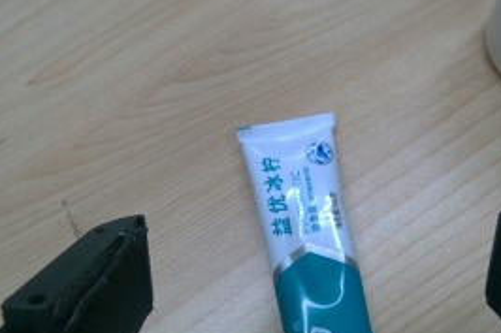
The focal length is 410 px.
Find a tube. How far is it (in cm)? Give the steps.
Location: (311, 268)
Endpoints: (275, 289), (359, 273)
Apparent span = √((359 - 275)² + (289 - 273)²) = 86 px
True span ≈ 3.4 cm
Distance = focal length × true span / apparent span = 410 × 3.4 / 86 = 16.2 cm
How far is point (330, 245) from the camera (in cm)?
16.6
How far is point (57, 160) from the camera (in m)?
0.216
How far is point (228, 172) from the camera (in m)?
0.200
